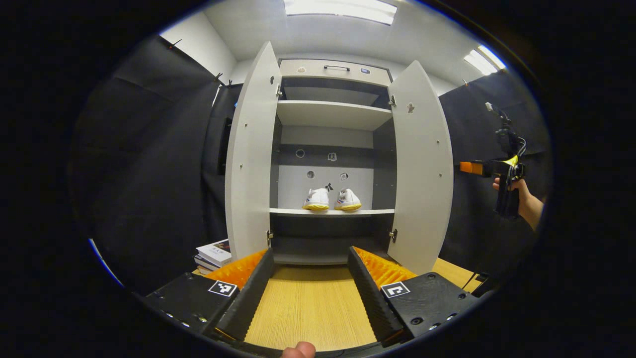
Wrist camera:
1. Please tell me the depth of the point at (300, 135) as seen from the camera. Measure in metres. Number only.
0.784
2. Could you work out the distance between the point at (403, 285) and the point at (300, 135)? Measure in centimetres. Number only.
80.3
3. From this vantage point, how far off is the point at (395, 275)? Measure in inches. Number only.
3.4
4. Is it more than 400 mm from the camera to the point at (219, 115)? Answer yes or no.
yes
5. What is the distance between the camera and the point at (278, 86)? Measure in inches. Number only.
21.6
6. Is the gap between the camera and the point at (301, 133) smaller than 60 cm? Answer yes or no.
no
